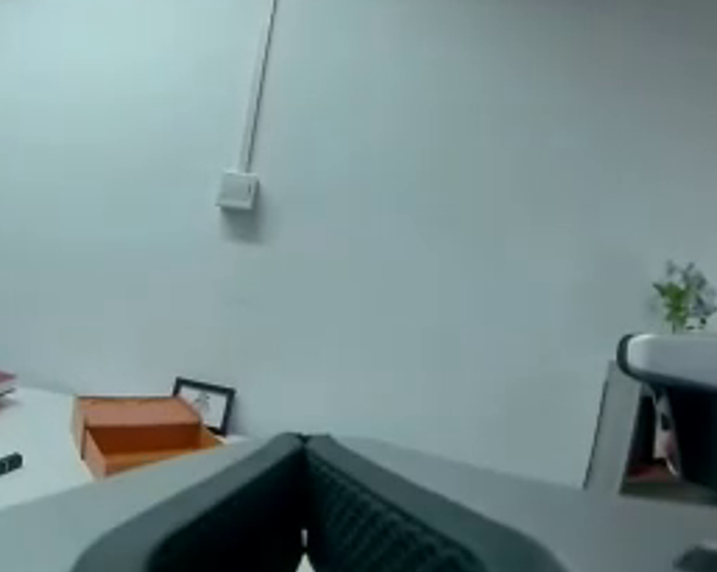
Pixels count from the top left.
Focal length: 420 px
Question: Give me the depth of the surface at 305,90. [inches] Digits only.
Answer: 39.6

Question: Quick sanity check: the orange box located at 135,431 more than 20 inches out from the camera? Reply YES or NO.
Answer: YES

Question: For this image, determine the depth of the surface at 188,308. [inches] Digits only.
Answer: 38.9

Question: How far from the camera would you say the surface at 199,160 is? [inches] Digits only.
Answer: 38.8

